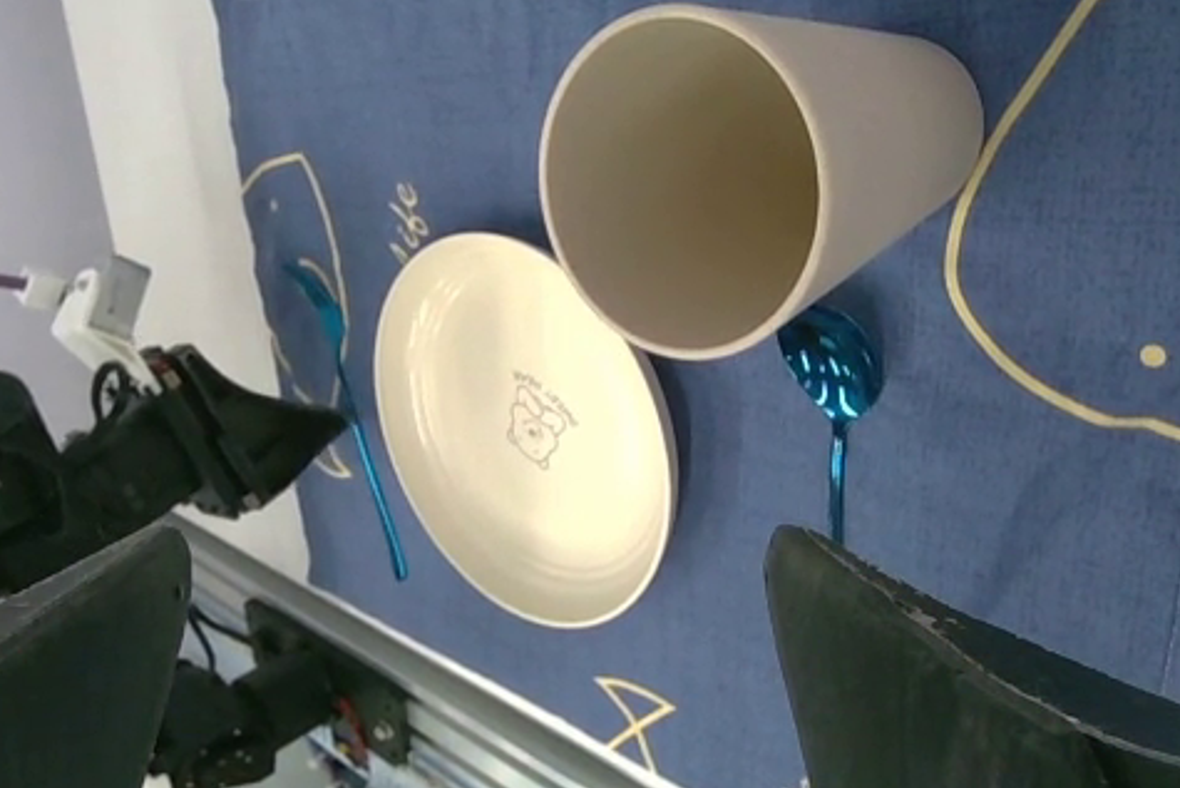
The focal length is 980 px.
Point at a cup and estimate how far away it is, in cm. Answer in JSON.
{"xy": [734, 157], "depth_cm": 30.9}
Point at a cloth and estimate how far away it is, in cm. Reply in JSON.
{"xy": [1064, 456], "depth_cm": 31.2}
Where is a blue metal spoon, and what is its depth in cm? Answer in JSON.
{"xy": [833, 359], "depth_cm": 34.4}
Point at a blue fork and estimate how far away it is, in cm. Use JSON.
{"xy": [304, 277], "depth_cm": 59.6}
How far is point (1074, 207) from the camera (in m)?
0.290
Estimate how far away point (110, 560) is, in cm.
12.2
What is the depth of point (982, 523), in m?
0.337
